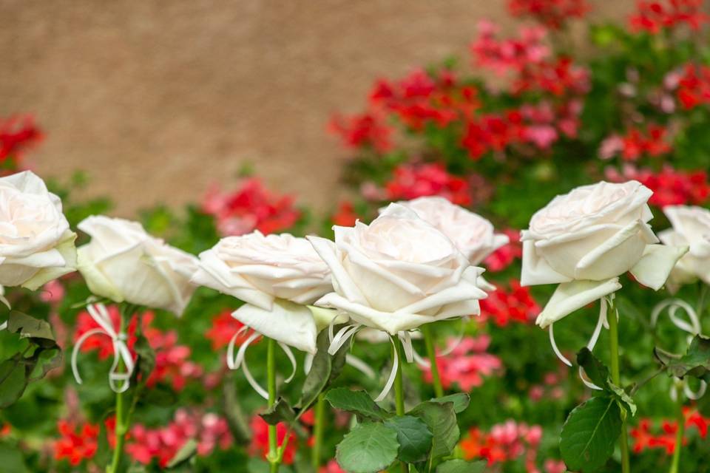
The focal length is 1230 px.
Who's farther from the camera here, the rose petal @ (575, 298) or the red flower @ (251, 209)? The red flower.
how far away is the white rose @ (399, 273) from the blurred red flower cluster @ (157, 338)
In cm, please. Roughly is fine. Around 47 cm.
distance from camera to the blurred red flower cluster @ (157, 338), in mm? Around 1026 mm.
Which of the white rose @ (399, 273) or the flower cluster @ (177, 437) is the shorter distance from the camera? The white rose.
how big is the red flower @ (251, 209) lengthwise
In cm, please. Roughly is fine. Around 10 cm.
